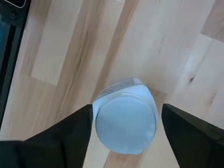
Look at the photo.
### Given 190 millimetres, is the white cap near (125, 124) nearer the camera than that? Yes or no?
Yes

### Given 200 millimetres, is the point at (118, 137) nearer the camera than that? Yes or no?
Yes

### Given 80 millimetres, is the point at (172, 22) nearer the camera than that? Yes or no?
No

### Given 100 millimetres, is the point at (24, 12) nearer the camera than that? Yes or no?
No

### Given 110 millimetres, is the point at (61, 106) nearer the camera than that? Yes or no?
No

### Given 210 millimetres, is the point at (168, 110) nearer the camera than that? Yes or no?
Yes

